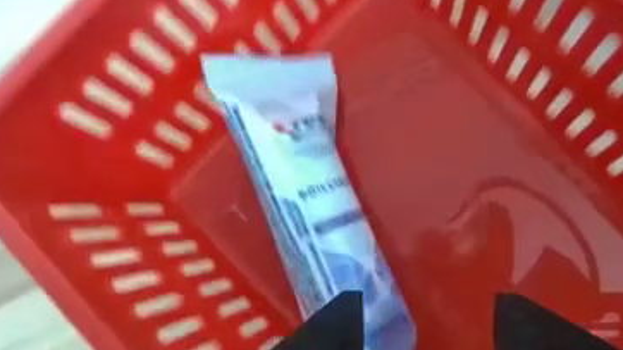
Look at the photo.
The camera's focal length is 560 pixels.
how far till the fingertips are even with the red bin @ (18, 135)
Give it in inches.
0.6 inches
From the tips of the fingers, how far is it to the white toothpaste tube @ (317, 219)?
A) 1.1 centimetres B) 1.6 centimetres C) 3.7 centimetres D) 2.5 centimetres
C) 3.7 centimetres
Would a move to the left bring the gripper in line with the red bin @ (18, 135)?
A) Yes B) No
A) Yes
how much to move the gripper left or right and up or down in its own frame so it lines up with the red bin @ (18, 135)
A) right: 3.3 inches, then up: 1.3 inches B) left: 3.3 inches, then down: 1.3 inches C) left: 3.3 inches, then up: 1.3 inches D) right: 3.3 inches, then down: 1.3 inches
C) left: 3.3 inches, then up: 1.3 inches
